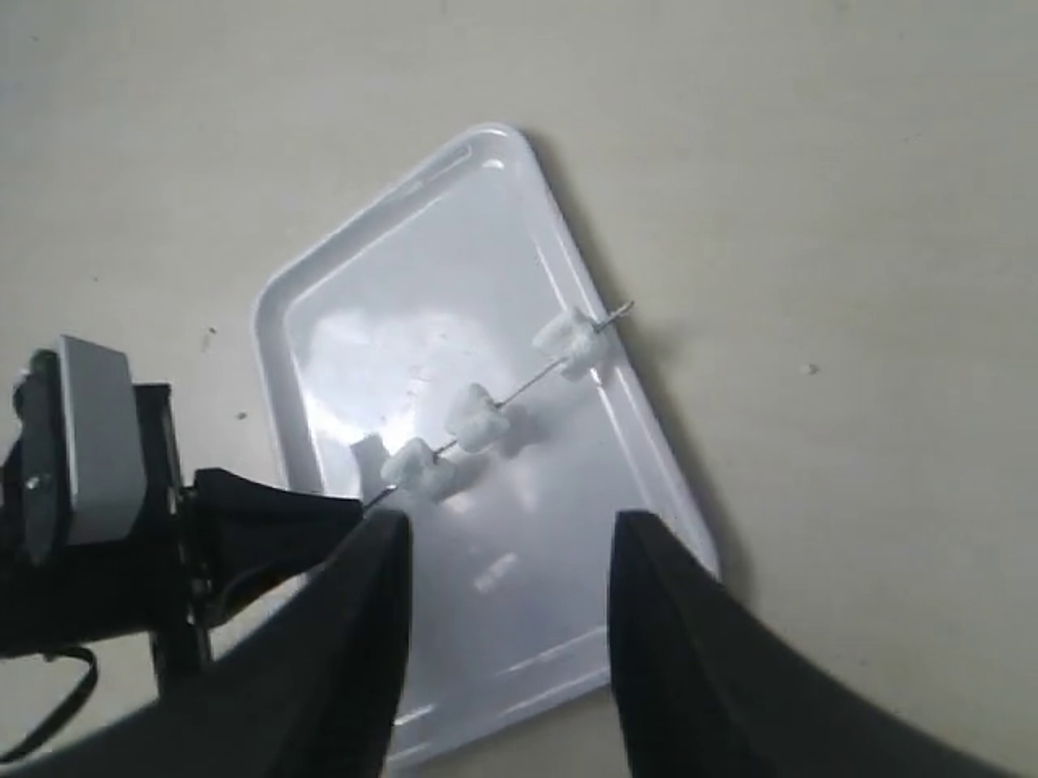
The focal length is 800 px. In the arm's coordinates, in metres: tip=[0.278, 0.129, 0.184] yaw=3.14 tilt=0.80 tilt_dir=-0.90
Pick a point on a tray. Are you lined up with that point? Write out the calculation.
Tray: at (427, 299)
Where the gripper would land if lowered vertically: (809, 561)
Gap right in the picture ~ -0.177 m
Gap up in the picture ~ 0.126 m
Picture right, in the arm's axes = (cos(yaw), sin(yaw)) = (cos(3.14), sin(3.14)) = (-1.000, 0.002)
Picture up, in the arm's axes = (-sin(yaw), cos(yaw)) = (-0.002, -1.000)
Move = gap right * picture right + gap up * picture up = -0.177 * (-1.000, 0.002) + 0.126 * (-0.002, -1.000) = (0.177, -0.126) m
New position = tip + move = (0.278, 0.129) + (0.177, -0.126) = (0.455, 0.003) m
Distance to move = sqrt(0.177**2 + (-0.126)**2) = 0.217 m
Lined up (within 0.02 m)? 0.217 >= 0.02, so no
